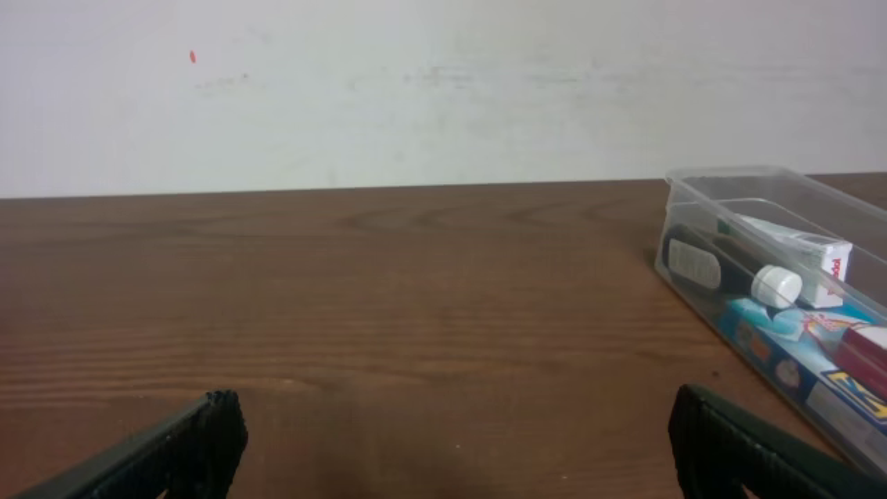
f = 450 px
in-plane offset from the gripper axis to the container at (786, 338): 24 centimetres to the right, then 12 centimetres down
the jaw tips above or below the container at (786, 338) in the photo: below
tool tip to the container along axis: 19 centimetres
